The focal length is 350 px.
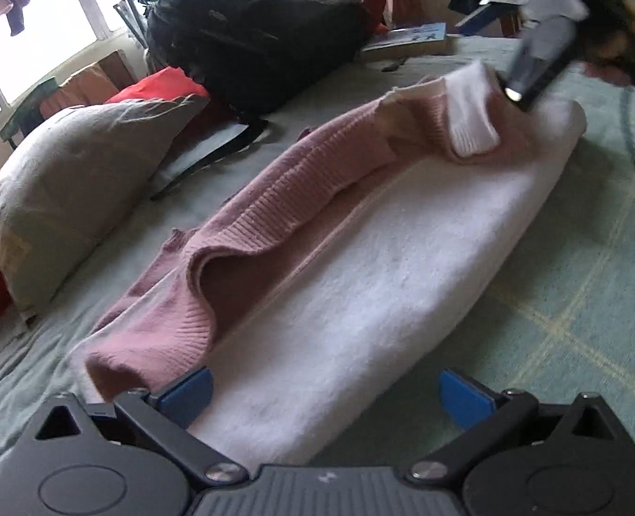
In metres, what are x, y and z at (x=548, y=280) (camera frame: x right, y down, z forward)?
(0.132, 0.010, 0.168)

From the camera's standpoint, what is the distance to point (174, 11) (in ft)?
1.627

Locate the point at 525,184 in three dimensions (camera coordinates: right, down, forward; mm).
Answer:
(137, -51, 199)

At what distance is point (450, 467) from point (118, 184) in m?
0.555

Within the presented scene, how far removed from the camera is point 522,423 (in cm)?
7.1

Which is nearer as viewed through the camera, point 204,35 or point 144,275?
point 144,275

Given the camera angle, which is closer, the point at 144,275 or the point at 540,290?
the point at 540,290

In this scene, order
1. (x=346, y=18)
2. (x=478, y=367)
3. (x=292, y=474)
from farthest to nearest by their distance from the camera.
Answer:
1. (x=346, y=18)
2. (x=478, y=367)
3. (x=292, y=474)

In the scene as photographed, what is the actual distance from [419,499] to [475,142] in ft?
0.798

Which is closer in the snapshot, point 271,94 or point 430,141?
point 430,141

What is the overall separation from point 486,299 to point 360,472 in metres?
0.147

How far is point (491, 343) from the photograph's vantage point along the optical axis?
157 millimetres

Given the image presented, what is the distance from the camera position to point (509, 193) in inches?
7.83

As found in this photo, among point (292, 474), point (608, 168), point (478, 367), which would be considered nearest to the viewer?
point (292, 474)

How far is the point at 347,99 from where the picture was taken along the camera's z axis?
49.1 cm

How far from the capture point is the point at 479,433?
0.068m

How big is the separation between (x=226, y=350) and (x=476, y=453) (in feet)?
0.527

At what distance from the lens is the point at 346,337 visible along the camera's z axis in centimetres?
17.0

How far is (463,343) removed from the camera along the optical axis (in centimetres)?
16.3

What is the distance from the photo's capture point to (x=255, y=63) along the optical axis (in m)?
0.492

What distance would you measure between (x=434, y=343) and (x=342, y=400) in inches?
2.09

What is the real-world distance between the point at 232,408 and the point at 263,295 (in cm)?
7.5

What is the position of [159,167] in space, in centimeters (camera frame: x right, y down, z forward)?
(-27.5, -16.1, 55.1)
